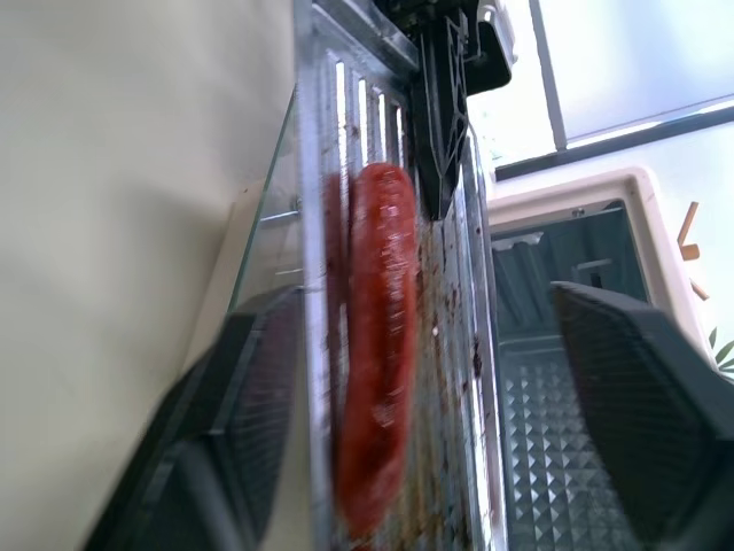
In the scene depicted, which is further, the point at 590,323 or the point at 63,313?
the point at 63,313

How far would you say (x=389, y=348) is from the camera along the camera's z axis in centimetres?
11.0

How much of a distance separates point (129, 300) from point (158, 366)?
0.094 feet

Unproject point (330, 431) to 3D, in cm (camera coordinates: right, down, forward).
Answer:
(-0.7, 3.6, 10.3)

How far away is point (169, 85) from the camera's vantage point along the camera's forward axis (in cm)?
21.7

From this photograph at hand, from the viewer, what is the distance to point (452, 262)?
181mm

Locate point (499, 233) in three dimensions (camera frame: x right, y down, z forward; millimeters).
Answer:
(104, -31, 340)

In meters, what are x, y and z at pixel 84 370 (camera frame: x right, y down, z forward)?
(-0.094, 0.032, 0.152)

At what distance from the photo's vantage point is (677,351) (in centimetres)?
6.8

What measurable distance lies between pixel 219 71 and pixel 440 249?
0.174 metres

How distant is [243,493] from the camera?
6.7cm

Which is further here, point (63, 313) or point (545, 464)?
point (545, 464)

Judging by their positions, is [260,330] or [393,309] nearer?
[260,330]

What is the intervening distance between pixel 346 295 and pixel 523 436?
29.9cm

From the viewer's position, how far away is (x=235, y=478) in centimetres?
6.5

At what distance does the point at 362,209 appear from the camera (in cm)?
12.1

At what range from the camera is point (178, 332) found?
19.1cm

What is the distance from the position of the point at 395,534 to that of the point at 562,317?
0.268 ft

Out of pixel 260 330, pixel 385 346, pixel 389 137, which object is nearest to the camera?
pixel 260 330

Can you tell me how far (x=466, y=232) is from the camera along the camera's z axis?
19.6 centimetres

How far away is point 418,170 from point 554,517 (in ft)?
0.921

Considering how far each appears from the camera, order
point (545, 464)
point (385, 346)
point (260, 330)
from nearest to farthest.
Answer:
point (260, 330)
point (385, 346)
point (545, 464)

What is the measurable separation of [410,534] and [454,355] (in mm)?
69
